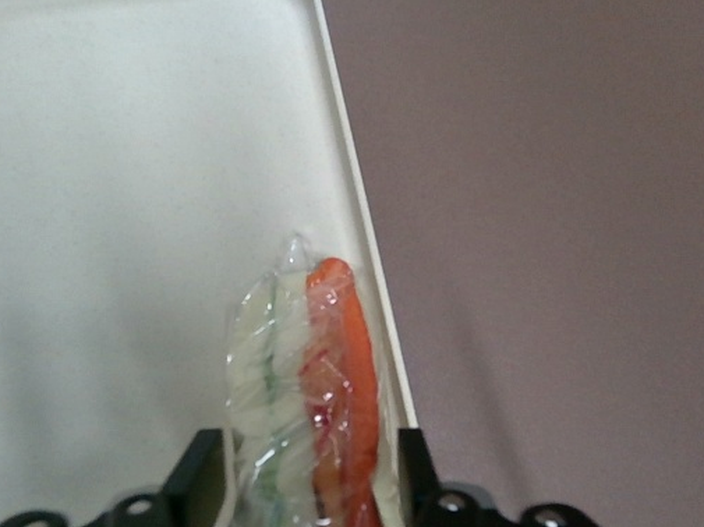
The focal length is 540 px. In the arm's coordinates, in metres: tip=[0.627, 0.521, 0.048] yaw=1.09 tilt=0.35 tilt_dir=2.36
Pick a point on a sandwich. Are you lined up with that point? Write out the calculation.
Sandwich: at (315, 377)
Spot straight below the gripper: (312, 443)
Gap right in the image ~ 0.001 m
Gap up in the image ~ 0.021 m
Image right, in the arm's axes = (cos(yaw), sin(yaw)) = (cos(1.09), sin(1.09)) = (0.462, 0.887)
Image up, in the arm's axes = (-sin(yaw), cos(yaw)) = (-0.887, 0.462)
Move = gap right * image right + gap up * image up = 0.001 * (0.462, 0.887) + 0.021 * (-0.887, 0.462) = (-0.018, 0.011) m
New position = tip + move = (0.627, 0.521) + (-0.018, 0.011) = (0.609, 0.532) m
Distance to move = sqrt((-0.018)**2 + 0.011**2) = 0.021 m
Lined up (within 0.02 m)? 0.021 >= 0.02, so no
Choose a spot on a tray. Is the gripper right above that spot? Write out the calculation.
Tray: at (106, 140)
Spot straight below the gripper: (312, 443)
Gap right in the image ~ -0.083 m
Gap up in the image ~ 0.119 m
Image right, in the arm's axes = (cos(yaw), sin(yaw)) = (cos(1.09), sin(1.09)) = (0.462, 0.887)
Image up, in the arm's axes = (-sin(yaw), cos(yaw)) = (-0.887, 0.462)
Move = gap right * image right + gap up * image up = -0.083 * (0.462, 0.887) + 0.119 * (-0.887, 0.462) = (-0.144, -0.019) m
New position = tip + move = (0.627, 0.521) + (-0.144, -0.019) = (0.483, 0.502) m
Distance to move = sqrt((-0.144)**2 + (-0.019)**2) = 0.145 m
Lined up (within 0.02 m)? 0.145 >= 0.02, so no
